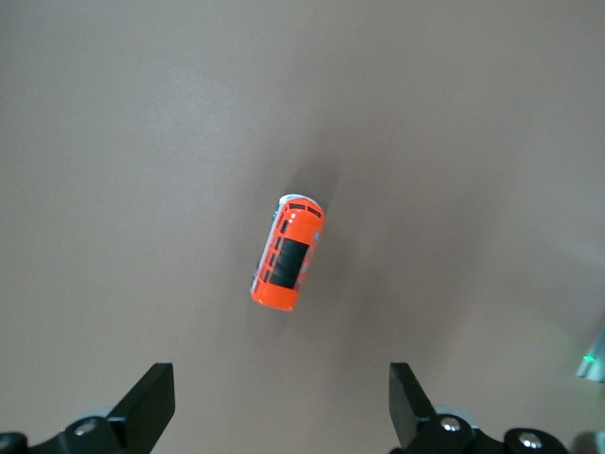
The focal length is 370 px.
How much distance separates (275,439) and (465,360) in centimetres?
27.5

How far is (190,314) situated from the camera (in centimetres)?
42.6

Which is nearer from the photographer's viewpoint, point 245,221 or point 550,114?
point 245,221

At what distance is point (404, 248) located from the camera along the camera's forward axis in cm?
45.2

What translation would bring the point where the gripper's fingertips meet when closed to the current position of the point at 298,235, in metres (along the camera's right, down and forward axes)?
(0.003, -0.058, 0.211)

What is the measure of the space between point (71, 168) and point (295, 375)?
34.8cm

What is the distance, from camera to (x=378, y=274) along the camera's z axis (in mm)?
453

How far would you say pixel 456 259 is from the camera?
465 millimetres

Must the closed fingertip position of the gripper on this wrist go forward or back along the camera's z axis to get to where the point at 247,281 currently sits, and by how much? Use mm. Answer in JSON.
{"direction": "forward", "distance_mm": 266}

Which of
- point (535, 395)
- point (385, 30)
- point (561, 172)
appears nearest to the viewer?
point (385, 30)

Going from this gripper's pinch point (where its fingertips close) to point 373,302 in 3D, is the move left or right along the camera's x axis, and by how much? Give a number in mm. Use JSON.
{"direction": "right", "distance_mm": 96}

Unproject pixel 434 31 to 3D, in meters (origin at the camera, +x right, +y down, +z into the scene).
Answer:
(0.145, -0.224, 0.409)

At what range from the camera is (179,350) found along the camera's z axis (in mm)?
432

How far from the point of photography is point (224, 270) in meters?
0.42

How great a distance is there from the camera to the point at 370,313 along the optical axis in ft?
1.51

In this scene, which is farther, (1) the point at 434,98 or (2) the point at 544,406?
(2) the point at 544,406

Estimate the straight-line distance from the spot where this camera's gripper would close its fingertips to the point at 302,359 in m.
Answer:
0.31

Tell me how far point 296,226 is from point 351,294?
132 mm

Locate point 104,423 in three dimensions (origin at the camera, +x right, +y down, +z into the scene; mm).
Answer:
(-60, 57, 107)

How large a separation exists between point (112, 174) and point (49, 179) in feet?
0.20

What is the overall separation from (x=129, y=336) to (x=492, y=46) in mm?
536

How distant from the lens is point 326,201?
0.43 metres

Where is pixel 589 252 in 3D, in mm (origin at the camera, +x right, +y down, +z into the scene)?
(387, 28, 494)

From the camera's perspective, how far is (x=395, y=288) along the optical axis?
46.0 cm

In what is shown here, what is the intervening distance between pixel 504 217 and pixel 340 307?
0.24 m

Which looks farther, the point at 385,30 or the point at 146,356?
the point at 146,356

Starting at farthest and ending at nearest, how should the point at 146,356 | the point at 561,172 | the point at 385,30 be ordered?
the point at 561,172 > the point at 146,356 > the point at 385,30
